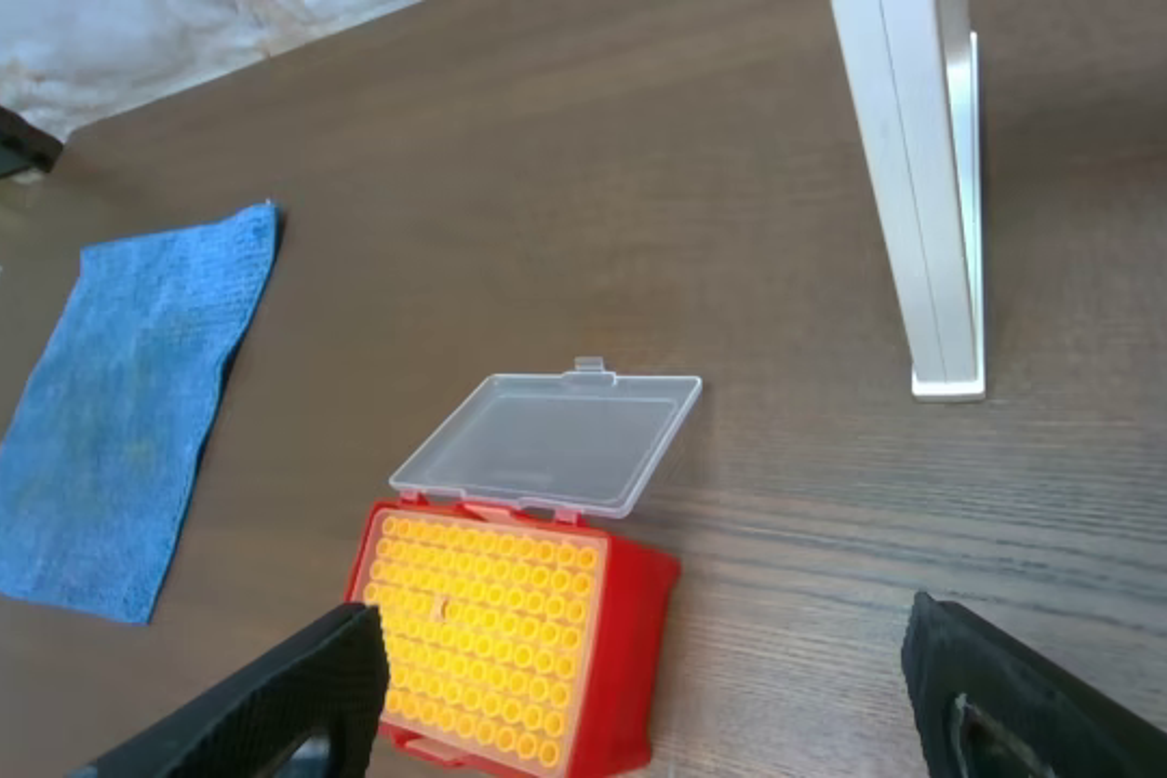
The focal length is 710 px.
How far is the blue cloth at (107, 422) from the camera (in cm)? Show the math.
Actual size ≈ 30.7 cm
Edges: (46, 601), (173, 231)
Size in the image = √((173 - 46)² + (601 - 231)²) = 391 px
Depth = focal length × actual size / size in the image = 710 × 30.7 / 391 = 55.7 cm
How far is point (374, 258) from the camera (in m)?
0.470
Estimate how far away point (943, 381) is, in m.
0.263
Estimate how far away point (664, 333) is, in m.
0.344
